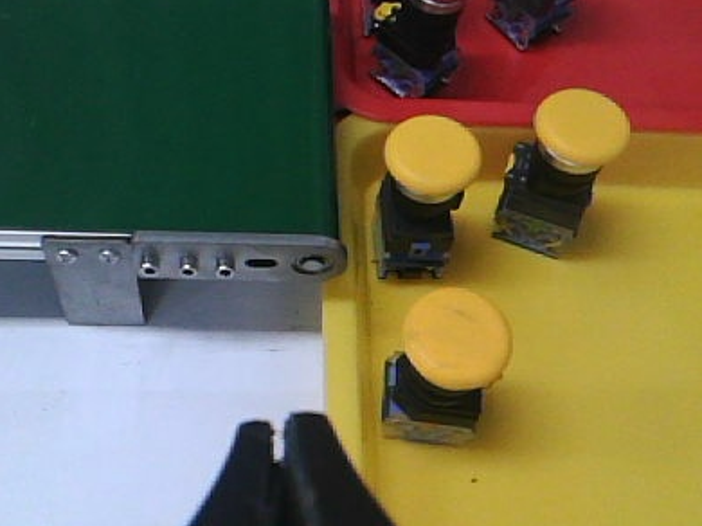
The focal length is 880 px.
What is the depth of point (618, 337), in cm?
38.8
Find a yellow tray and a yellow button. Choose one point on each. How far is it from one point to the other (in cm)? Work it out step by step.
Yellow tray: pixel (647, 514), depth ~ 34.8 cm
Yellow button: pixel (458, 337), depth ~ 30.3 cm
Offset in the image plane ~ 11.0 cm
Depth offset = 34.8 - 30.3 = 4.5 cm
Straight-line distance = sqrt(offset in the image plane**2 + depth offset**2) = sqrt(11.0**2 + 4.5**2) = 11.9 cm
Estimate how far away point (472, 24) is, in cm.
48.2
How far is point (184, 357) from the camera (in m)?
0.378
